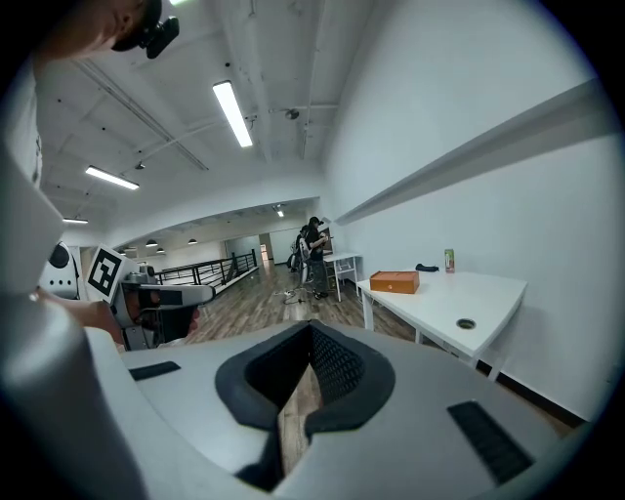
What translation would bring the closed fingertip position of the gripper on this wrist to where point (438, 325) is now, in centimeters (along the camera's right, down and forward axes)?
(42.6, 20.0, 25.3)

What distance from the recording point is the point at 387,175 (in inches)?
48.53

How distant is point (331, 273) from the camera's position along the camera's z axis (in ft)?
12.362

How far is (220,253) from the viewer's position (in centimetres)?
426.5

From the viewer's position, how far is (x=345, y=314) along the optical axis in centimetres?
198.4

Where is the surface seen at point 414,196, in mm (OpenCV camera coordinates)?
(946, -471, 1144)

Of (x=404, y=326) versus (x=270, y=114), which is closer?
(x=404, y=326)

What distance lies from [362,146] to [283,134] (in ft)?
6.114

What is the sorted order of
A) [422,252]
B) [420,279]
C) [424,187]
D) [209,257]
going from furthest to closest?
[209,257] → [422,252] → [424,187] → [420,279]

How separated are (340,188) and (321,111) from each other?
1.342m

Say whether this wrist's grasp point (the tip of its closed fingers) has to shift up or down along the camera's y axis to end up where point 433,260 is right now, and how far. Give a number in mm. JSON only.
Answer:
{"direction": "down", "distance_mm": 48}

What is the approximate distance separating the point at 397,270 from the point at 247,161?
12.611 feet

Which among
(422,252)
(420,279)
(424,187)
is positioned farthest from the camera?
(422,252)

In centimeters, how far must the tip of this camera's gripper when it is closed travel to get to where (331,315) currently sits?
214.8

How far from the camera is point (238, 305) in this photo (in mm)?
2916

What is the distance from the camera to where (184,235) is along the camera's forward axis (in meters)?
4.089

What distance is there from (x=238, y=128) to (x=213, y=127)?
0.760m

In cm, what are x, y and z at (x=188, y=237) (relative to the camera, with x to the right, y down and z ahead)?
(-406.6, -35.8, 412.2)

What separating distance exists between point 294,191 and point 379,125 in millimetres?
2440

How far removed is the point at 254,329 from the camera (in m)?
1.895

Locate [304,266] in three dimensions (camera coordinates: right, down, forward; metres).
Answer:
(-0.119, 0.327, 2.712)

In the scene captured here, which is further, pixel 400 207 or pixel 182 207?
pixel 182 207

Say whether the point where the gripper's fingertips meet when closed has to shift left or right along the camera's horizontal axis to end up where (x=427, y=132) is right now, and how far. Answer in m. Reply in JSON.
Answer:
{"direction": "right", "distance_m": 0.782}

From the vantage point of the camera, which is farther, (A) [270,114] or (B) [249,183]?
(B) [249,183]

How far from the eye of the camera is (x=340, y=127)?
187.7 centimetres

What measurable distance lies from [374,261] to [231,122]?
282.3 cm

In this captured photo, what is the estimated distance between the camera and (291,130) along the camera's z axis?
2.405 meters
